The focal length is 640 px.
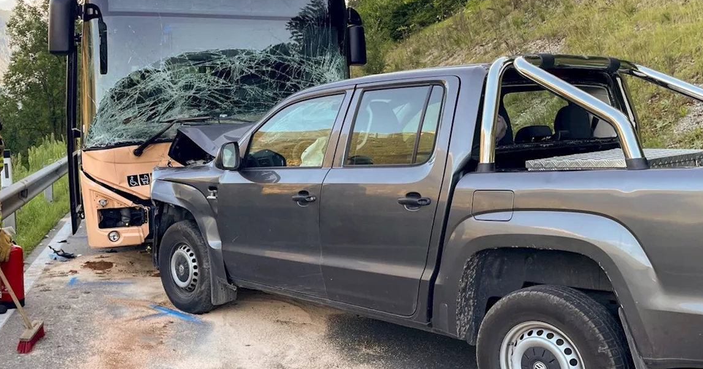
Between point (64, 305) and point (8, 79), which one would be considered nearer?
point (64, 305)

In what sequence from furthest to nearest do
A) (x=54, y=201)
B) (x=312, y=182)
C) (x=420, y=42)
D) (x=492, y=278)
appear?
(x=420, y=42) > (x=54, y=201) > (x=312, y=182) > (x=492, y=278)

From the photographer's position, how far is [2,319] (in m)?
4.94

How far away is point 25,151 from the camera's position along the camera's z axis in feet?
168

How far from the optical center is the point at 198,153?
19.8ft

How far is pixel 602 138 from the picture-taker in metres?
4.20

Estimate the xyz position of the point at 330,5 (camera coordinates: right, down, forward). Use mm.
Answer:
(-225, -1936, 6930)

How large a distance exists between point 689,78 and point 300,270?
23.5ft

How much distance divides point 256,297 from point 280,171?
63.8 inches

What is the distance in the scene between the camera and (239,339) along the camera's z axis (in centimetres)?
450

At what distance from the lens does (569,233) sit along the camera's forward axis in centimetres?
287

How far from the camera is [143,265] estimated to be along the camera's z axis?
22.3 ft

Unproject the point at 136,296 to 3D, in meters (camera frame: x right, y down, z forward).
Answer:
(-1.85, 0.97, 5.54)

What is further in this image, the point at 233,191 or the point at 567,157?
the point at 233,191

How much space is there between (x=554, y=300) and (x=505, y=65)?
124 cm

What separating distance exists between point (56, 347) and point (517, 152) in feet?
10.8

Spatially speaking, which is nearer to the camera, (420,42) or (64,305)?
(64,305)

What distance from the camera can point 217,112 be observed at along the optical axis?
252 inches

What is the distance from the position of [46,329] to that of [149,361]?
3.76ft

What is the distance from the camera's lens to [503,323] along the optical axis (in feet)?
10.3

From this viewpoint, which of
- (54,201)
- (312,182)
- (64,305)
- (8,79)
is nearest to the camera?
(312,182)

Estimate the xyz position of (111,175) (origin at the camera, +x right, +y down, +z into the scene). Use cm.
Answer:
(-227, -8, 607)

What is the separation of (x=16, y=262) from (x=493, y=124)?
3.94m
